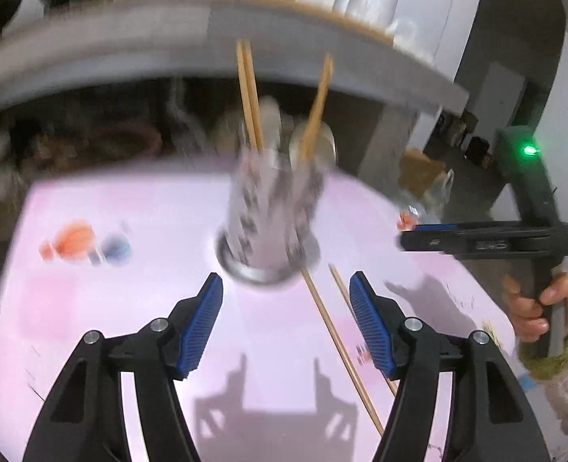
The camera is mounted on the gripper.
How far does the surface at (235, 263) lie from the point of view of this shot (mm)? Roughly 295 mm
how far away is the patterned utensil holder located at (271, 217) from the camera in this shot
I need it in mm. Roughly 230 mm
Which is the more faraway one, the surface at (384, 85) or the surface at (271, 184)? The surface at (384, 85)
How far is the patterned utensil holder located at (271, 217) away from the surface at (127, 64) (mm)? Roughly 285 mm
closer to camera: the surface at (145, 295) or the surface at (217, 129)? The surface at (145, 295)
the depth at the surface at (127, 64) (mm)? Roughly 222 mm
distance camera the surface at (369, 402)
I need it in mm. Roughly 210 mm
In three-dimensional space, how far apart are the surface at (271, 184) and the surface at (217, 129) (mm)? Roughly 393 mm
